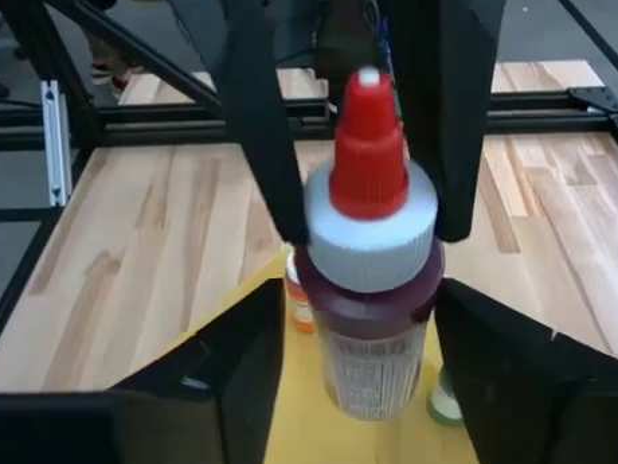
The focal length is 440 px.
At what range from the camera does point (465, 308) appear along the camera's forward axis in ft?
0.297

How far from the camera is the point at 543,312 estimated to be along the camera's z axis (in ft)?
1.382

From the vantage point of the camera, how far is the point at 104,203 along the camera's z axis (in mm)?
554

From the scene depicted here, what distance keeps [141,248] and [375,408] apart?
16.94 inches

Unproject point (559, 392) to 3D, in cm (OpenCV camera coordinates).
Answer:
(3.6, 2.3, 6.1)

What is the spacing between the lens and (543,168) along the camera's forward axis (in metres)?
0.549

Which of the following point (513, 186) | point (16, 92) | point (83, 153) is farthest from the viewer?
point (16, 92)

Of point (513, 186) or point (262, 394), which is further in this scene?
point (513, 186)

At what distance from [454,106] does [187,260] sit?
1.461 feet

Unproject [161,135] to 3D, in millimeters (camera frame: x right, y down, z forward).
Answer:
(-204, -135, 615)

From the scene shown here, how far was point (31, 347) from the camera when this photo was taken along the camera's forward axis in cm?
43.3

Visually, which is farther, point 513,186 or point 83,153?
point 83,153

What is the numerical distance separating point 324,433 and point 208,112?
454 mm

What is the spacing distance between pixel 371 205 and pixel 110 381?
0.406 m

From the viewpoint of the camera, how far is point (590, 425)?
0.182ft

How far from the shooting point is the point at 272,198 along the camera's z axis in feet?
0.265

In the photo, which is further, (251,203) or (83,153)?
(83,153)

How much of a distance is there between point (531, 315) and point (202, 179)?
1.361ft

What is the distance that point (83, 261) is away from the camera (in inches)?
19.58

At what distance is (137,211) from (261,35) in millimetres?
510

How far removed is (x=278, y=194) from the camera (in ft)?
0.264

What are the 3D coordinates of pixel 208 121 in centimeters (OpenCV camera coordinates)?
(-14.2, -15.7, 62.8)

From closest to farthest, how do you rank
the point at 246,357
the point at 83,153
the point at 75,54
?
the point at 246,357 < the point at 75,54 < the point at 83,153
